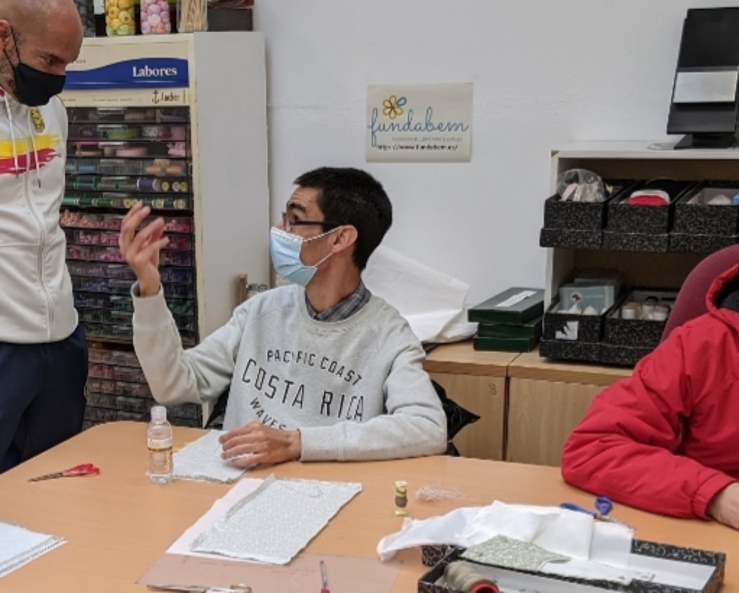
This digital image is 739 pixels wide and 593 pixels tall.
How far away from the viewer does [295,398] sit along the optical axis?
85.5 inches

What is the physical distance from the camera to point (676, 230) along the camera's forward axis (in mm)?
2689

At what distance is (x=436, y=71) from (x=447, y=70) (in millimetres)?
41

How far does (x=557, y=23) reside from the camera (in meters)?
3.10

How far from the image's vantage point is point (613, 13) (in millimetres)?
3035

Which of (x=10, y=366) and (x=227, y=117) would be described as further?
(x=227, y=117)

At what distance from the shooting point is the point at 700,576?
1.40 meters

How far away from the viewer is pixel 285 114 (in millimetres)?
3497

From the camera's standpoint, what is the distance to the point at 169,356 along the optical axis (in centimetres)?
211

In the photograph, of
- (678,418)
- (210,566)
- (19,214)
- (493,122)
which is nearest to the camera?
(210,566)

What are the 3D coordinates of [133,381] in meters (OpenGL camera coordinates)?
(-0.81, -0.29, -3.36)

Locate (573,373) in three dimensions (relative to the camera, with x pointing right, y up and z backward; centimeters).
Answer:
(59, -22, -278)

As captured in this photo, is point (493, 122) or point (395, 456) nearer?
point (395, 456)

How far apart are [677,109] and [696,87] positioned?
77 millimetres

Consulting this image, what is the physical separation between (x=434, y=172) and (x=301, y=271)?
1.24 m

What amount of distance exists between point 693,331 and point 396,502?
68 cm

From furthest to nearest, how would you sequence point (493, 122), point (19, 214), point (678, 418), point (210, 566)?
point (493, 122), point (19, 214), point (678, 418), point (210, 566)

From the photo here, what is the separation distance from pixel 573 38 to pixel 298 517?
2.03 metres

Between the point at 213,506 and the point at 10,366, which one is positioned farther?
the point at 10,366

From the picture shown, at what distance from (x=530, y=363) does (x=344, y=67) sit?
4.15 ft

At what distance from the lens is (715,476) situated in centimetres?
163

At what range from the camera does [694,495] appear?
1.62 meters

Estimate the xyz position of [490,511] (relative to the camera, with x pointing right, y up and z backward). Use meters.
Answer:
(0.20, -0.35, -1.57)
